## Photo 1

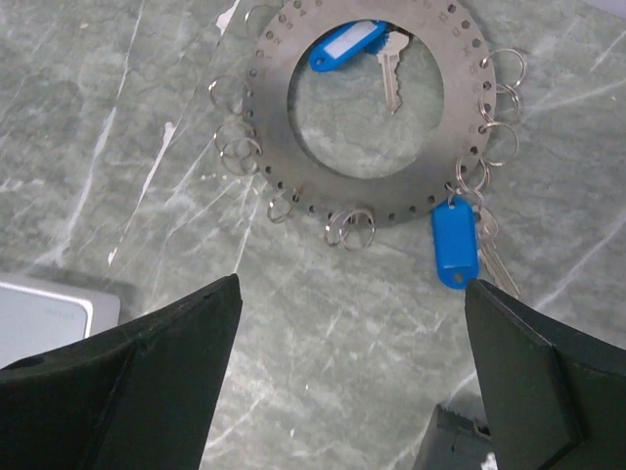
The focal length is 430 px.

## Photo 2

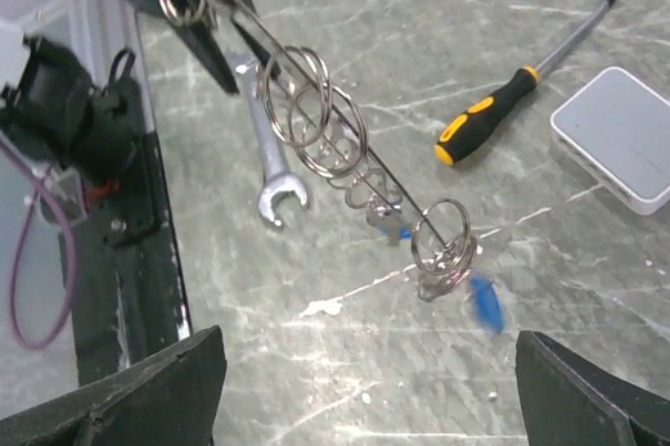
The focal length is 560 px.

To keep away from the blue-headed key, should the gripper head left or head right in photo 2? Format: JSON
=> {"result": "left"}
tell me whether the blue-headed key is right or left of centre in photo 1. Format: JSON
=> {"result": "right"}
